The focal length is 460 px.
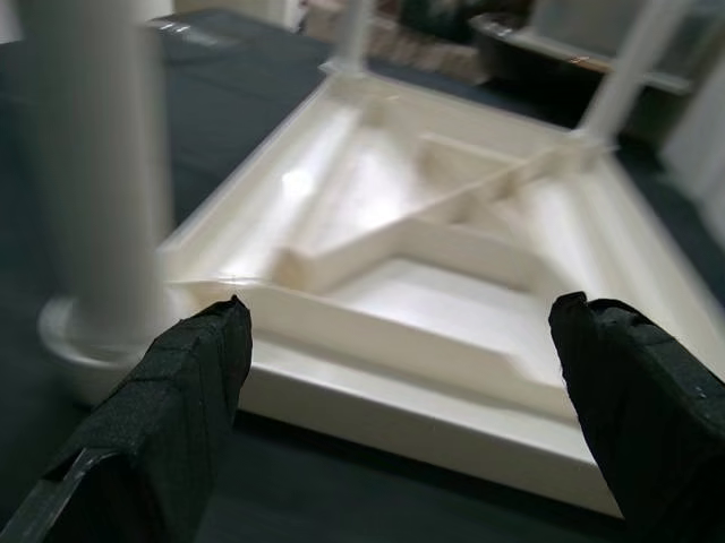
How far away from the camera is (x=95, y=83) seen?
0.13m

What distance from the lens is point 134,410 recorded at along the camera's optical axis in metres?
0.06

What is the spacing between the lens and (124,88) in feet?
0.44

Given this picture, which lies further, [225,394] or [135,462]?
[225,394]

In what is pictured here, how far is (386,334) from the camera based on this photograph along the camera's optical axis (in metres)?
0.18

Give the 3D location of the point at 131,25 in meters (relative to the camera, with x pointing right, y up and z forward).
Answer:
(-0.064, 0.068, 0.129)

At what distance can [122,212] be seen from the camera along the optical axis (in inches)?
5.84

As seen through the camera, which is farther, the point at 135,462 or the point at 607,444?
the point at 607,444

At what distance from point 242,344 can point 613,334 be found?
0.07 m

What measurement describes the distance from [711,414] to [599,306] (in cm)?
3.2

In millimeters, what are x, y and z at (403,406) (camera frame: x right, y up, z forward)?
(16, -53, 176)

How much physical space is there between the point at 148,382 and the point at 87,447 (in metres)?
0.01

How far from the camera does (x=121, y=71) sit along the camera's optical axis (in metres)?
0.13

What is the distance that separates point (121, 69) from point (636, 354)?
14.6 cm

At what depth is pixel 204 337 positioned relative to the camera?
81 mm

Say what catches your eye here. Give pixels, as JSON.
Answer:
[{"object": "leg", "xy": [97, 170]}, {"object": "ribbed underside", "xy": [453, 259]}]

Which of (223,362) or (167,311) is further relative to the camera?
(167,311)

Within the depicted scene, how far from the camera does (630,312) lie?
0.09m
